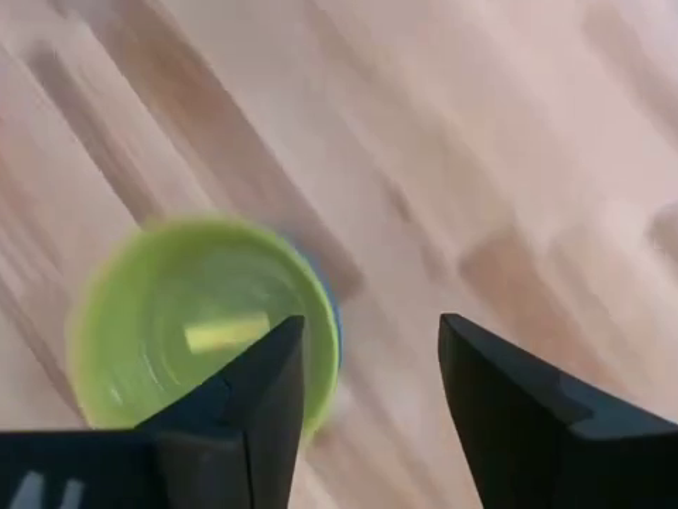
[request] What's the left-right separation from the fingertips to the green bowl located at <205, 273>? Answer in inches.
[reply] I'd say 2.9in to the left.
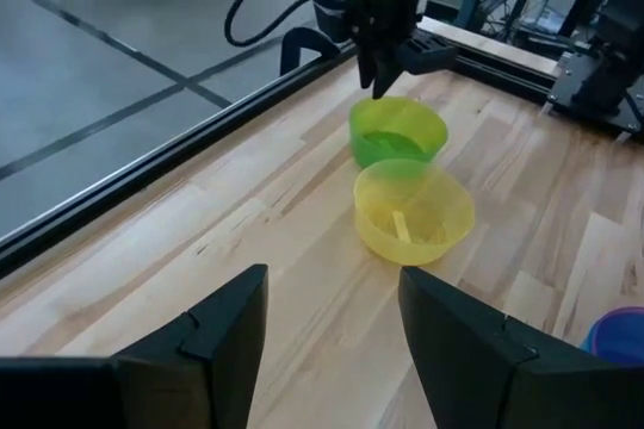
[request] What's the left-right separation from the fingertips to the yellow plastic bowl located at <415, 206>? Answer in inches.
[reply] I'd say 4.3in to the right.
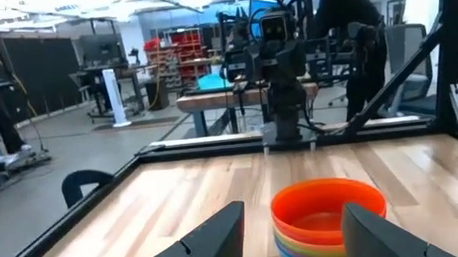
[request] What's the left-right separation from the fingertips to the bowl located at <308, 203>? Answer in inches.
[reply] I'd say 1.4in to the right.
